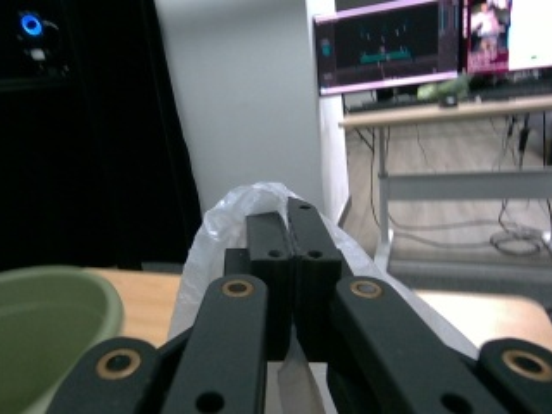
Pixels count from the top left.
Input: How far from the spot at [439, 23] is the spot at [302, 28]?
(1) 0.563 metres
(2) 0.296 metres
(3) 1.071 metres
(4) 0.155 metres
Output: 1
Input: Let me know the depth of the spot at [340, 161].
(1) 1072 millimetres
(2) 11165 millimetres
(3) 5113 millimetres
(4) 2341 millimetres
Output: 4
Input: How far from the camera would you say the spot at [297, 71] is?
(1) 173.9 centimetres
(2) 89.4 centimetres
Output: 1
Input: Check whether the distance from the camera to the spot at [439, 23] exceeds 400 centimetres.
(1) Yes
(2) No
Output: 2
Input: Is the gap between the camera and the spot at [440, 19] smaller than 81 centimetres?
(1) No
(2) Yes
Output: 1
